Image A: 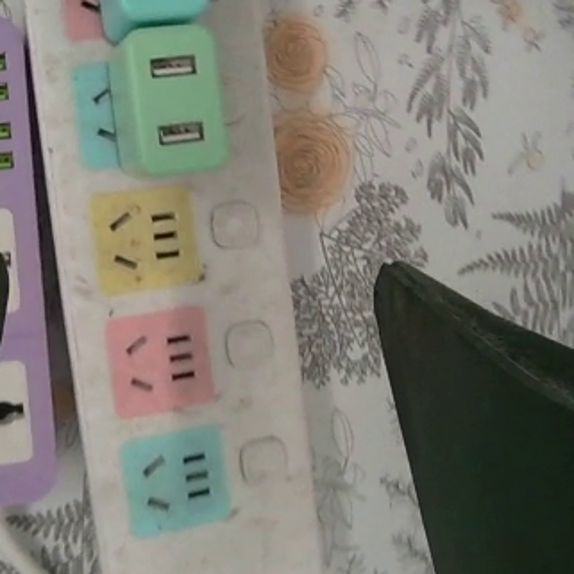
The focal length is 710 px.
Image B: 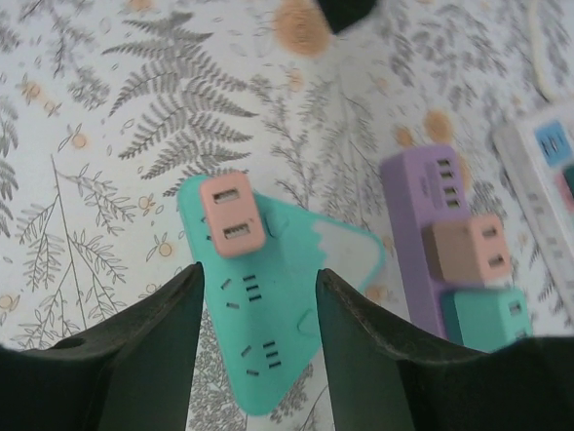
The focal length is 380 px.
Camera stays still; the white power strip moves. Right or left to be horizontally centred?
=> Left
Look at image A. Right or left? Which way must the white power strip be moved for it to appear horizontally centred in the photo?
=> Right
